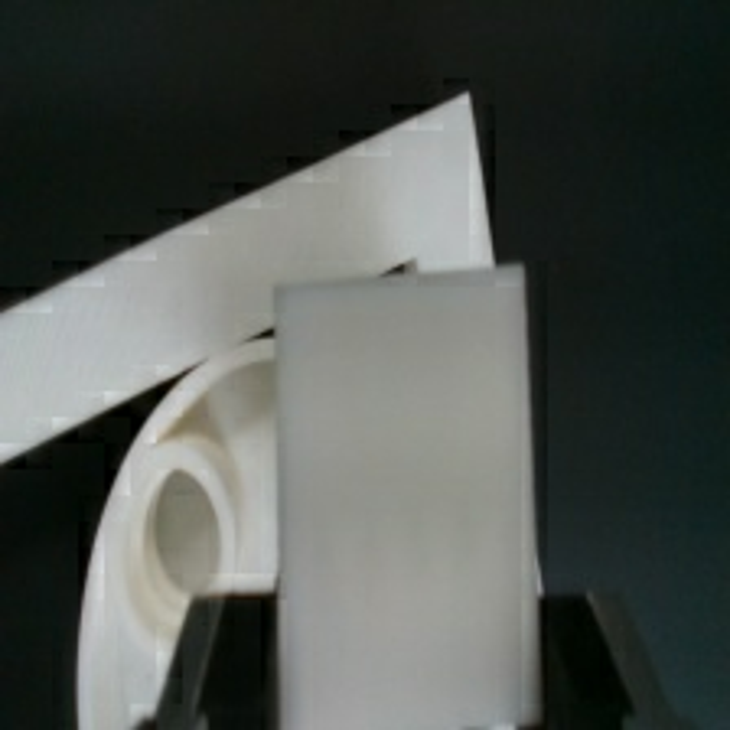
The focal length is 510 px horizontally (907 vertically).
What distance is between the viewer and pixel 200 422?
15.6 cm

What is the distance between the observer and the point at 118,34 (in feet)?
0.517

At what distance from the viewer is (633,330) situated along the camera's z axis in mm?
174

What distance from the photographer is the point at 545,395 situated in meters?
0.173

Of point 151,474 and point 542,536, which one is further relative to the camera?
point 542,536

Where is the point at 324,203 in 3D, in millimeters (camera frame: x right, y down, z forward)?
(-12, -23, 137)

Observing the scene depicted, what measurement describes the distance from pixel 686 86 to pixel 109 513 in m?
0.192

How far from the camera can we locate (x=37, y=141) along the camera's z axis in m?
0.157

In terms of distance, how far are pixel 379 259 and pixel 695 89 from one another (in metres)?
0.116

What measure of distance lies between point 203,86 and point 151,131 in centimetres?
1.8

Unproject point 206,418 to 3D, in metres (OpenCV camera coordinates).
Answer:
(-0.050, 0.010, 0.157)

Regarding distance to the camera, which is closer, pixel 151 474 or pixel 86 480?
pixel 151 474

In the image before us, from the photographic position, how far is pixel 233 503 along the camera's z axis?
0.158 meters

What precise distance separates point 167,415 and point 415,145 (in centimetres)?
7.8

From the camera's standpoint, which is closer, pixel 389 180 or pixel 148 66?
pixel 389 180

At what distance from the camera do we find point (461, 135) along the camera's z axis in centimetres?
13.9

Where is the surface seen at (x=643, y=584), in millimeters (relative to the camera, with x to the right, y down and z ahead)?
(94, 44, 178)

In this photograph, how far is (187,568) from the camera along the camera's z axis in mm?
162

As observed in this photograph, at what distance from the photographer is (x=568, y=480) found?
174 millimetres

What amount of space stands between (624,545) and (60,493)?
185 millimetres

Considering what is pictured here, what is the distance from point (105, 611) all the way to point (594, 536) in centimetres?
15.3
